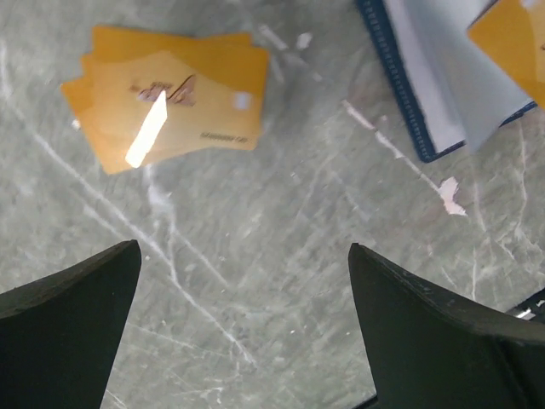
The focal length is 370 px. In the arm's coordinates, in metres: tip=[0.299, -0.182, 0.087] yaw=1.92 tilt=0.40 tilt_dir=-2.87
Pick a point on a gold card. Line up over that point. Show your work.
Gold card: pixel (536, 34)
Spot straight below the gripper: (244, 175)
Error right in the image ≈ 0.140 m
Error up in the image ≈ 0.078 m
Image right, in the arm's axes = (cos(yaw), sin(yaw)) = (cos(1.92), sin(1.92)) = (-0.342, 0.940)
Image up, in the arm's axes = (-sin(yaw), cos(yaw)) = (-0.940, -0.342)
Move = error right · image right + error up · image up = 0.140 · (-0.342, 0.940) + 0.078 · (-0.940, -0.342) = (-0.121, 0.105) m
Target = tip + move = (0.299, -0.182) + (-0.121, 0.105) = (0.178, -0.077) m
Distance to move = √((-0.121)² + 0.105²) = 0.160 m
Lined up already (within 0.02 m)? 0.160 ≥ 0.02, so no
